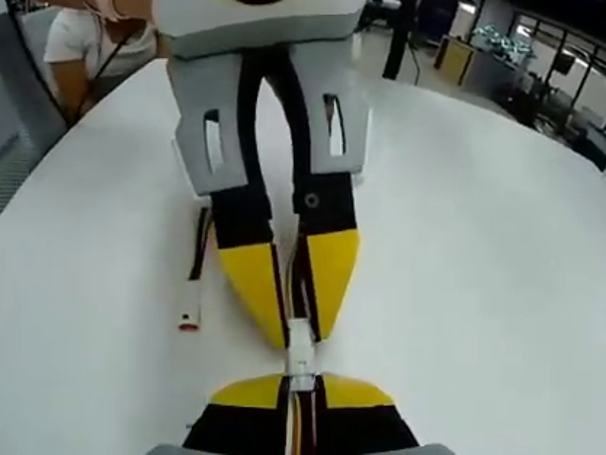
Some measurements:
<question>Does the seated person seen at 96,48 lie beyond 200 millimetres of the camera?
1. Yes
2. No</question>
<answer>1.</answer>
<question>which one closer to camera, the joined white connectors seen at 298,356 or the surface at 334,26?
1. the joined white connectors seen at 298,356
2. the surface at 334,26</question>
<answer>2.</answer>
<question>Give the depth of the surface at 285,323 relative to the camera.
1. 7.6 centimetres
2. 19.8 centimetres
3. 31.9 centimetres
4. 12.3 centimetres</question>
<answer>4.</answer>
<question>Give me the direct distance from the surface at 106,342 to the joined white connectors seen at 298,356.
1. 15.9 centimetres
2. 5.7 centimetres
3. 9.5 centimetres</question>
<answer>3.</answer>
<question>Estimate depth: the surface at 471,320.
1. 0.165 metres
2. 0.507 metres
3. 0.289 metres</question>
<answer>1.</answer>
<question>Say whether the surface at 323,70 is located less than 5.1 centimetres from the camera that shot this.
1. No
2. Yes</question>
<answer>1.</answer>
